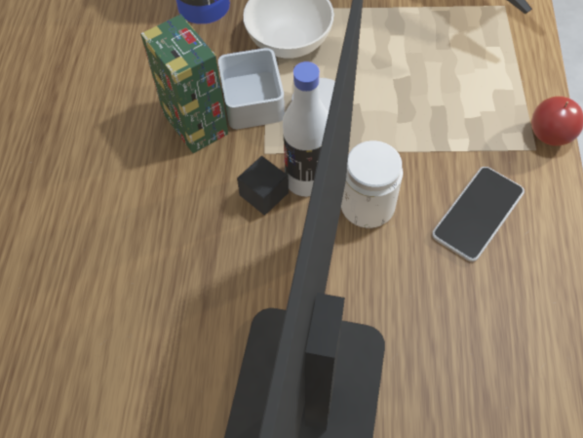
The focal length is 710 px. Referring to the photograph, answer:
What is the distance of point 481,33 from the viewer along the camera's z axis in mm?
1138

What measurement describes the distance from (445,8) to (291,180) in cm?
43.5

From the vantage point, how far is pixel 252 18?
1119mm

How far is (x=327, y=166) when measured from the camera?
0.522 meters

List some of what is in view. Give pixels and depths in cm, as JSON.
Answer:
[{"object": "box", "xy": [186, 82], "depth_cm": 90.5}, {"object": "bin", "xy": [252, 86], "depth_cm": 109.0}, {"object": "block", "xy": [263, 184], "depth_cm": 95.0}, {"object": "bowl", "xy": [289, 19], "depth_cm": 115.0}]

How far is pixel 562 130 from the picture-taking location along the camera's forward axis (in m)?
0.981

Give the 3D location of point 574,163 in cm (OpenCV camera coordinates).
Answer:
(40.7, -8.0, 101.7)

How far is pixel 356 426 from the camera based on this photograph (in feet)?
2.741

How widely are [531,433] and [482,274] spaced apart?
0.672ft

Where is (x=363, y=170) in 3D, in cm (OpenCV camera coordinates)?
(9.0, -6.1, 88.7)

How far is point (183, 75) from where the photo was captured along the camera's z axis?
2.927 ft

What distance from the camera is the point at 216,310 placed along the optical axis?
918mm

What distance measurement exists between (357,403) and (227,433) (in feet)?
0.513

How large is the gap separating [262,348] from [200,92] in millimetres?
344

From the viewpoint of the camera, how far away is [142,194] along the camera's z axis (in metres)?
1.004
